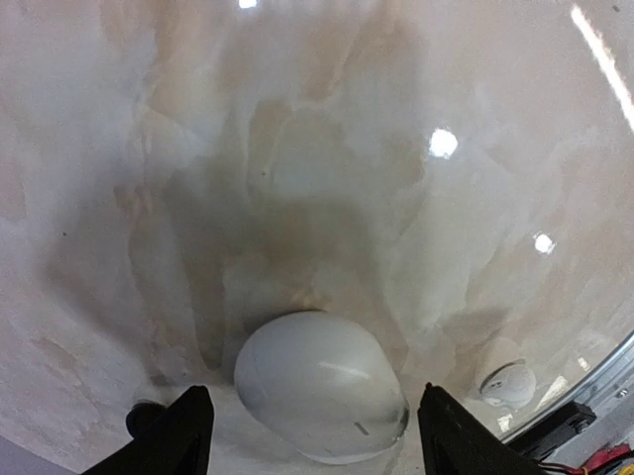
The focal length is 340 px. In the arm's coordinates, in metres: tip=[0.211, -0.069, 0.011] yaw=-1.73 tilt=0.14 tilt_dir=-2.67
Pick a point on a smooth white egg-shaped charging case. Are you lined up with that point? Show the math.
Smooth white egg-shaped charging case: pixel (319, 398)
Spot straight below the gripper: (315, 407)
Gap right in the image ≈ 0.001 m
Gap up in the image ≈ 0.021 m
Image right, in the arm's axes = (cos(yaw), sin(yaw)) = (cos(-1.73), sin(-1.73)) = (-0.159, -0.987)
Image up, in the arm's axes = (-sin(yaw), cos(yaw)) = (0.987, -0.159)
Move = gap right × image right + gap up × image up = 0.001 × (-0.159, -0.987) + 0.021 × (0.987, -0.159) = (0.021, -0.004) m
Goal = tip + move = (0.211, -0.069) + (0.021, -0.004) = (0.232, -0.073) m
Length of the move = √(0.021² + (-0.004)²) = 0.021 m
Lined up (within 0.02 m)? 0.021 ≥ 0.02, so no
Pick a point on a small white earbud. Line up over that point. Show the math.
Small white earbud: pixel (508, 384)
Spot straight below the gripper: (315, 407)
Gap right in the image ≈ 0.078 m
Gap up in the image ≈ -0.016 m (as if seen from straight overhead; perspective puts the point's pixel above the landing spot)
Image right, in the arm's axes = (cos(yaw), sin(yaw)) = (cos(-1.73), sin(-1.73)) = (-0.159, -0.987)
Image up, in the arm's axes = (-sin(yaw), cos(yaw)) = (0.987, -0.159)
Move = gap right × image right + gap up × image up = 0.078 × (-0.159, -0.987) + (-0.016) × (0.987, -0.159) = (-0.028, -0.074) m
Goal = tip + move = (0.211, -0.069) + (-0.028, -0.074) = (0.183, -0.143) m
Length of the move = √((-0.028)² + (-0.074)²) = 0.079 m
Lined up before the move (within 0.02 m)? 0.079 ≥ 0.02, so no
